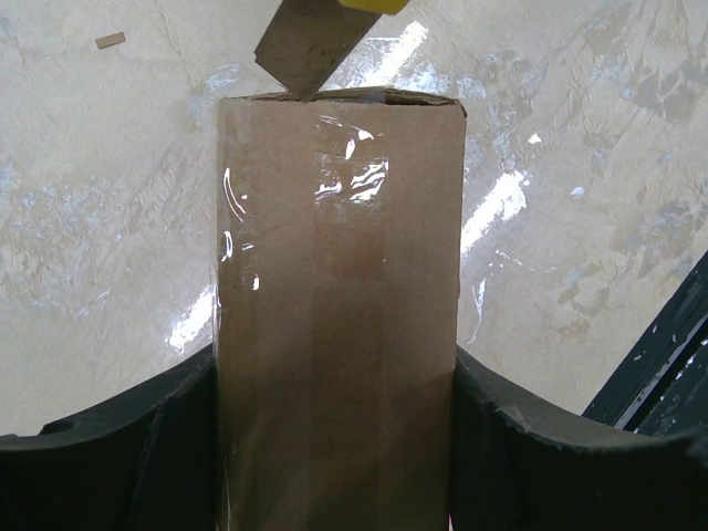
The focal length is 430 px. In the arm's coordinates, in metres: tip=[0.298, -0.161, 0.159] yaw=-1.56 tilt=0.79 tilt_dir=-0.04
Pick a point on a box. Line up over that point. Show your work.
Box: at (340, 185)
Going straight down, the gripper lands at: (337, 340)
Gap right in the image ≈ 0.001 m
Gap up in the image ≈ 0.047 m
Image right, in the arm's axes = (cos(yaw), sin(yaw)) = (cos(-1.56), sin(-1.56)) = (0.011, -1.000)
Image up, in the arm's axes = (-sin(yaw), cos(yaw)) = (1.000, 0.011)
Move = gap right × image right + gap up × image up = 0.001 × (0.011, -1.000) + 0.047 × (1.000, 0.011) = (0.047, 0.000) m
New position = tip + move = (0.298, -0.161) + (0.047, 0.000) = (0.345, -0.161) m
Distance to move = √(0.047² + 0.000²) = 0.047 m
Lined up to begin with (within 0.02 m)? 0.047 ≥ 0.02, so no
